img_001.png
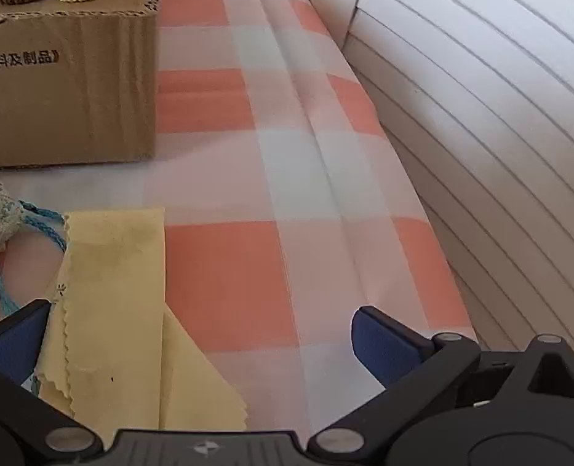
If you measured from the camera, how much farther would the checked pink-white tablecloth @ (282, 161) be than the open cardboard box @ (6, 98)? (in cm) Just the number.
6.9

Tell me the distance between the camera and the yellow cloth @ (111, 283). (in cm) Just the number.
12.2

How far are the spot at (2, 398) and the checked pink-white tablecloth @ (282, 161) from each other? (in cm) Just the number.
17.5

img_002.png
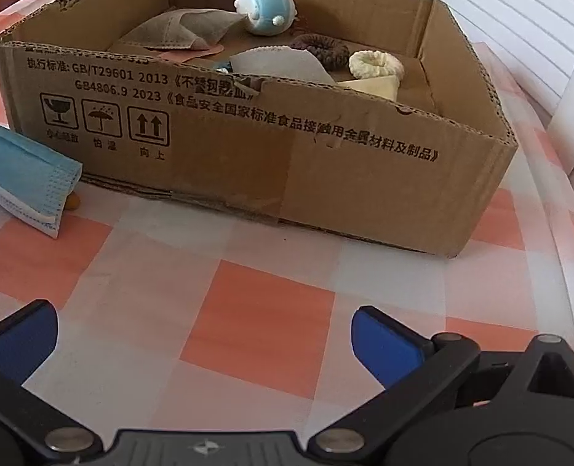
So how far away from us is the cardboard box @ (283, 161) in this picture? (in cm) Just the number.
20.4

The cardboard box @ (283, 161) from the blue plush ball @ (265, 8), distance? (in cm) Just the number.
19.7

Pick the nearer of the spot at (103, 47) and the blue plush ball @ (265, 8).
spot at (103, 47)

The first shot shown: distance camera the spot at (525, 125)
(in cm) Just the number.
26.3

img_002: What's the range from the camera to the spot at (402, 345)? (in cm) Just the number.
10.4

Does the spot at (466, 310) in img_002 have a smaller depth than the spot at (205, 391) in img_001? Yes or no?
No.

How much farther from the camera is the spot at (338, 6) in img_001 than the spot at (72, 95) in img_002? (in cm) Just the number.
15.6

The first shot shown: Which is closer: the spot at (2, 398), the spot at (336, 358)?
spot at (2, 398)

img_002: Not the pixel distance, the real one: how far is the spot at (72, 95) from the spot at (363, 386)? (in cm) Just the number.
18.4

